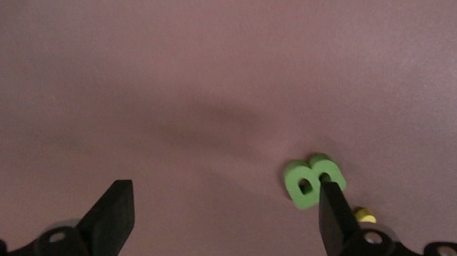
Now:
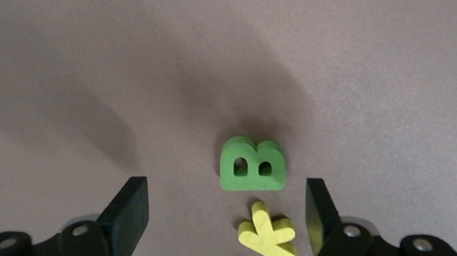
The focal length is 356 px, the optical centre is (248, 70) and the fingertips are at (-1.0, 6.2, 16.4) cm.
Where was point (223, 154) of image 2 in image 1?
[286, 181]
